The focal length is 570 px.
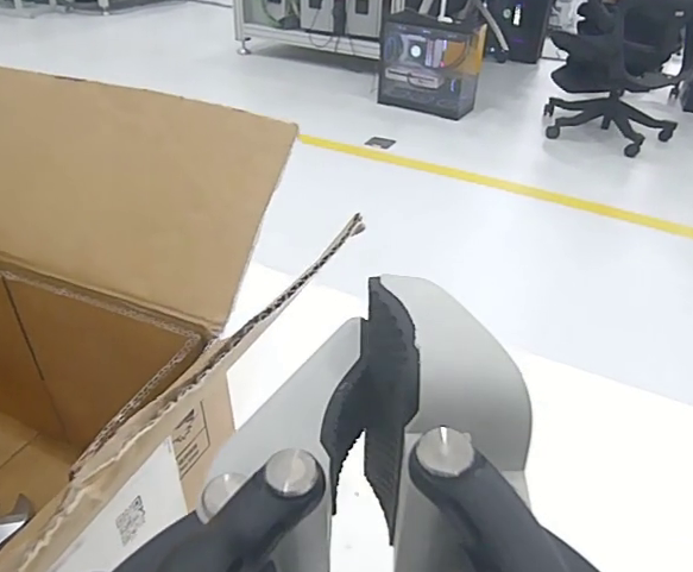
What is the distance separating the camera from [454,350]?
100 mm

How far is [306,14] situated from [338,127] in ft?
3.831

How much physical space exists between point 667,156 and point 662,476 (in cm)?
241.2

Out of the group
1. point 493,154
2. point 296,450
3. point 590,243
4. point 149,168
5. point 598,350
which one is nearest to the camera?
point 296,450

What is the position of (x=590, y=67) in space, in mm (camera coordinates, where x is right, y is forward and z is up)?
(1026, 2392, 943)

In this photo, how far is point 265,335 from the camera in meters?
0.484

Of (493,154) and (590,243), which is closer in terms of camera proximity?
(590,243)

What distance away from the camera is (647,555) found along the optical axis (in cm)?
30.8

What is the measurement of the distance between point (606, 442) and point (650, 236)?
1.702m

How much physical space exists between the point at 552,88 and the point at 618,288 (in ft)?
6.015

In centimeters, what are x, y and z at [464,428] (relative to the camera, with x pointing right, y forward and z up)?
(1.9, 9.3, -2.4)

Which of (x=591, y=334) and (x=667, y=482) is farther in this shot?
(x=591, y=334)

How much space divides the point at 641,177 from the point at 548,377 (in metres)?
2.097

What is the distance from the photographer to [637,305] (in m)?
1.535

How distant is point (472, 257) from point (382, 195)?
0.486m

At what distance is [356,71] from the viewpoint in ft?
10.631

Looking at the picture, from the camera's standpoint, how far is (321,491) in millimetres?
82

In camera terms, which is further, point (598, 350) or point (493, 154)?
point (493, 154)

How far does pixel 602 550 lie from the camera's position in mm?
314

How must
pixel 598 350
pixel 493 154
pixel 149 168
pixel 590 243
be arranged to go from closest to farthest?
pixel 149 168 < pixel 598 350 < pixel 590 243 < pixel 493 154

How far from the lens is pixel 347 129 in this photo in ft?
8.420

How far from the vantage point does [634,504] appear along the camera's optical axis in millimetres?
336

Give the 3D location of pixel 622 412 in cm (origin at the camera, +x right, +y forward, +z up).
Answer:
(19.8, 39.7, -9.1)
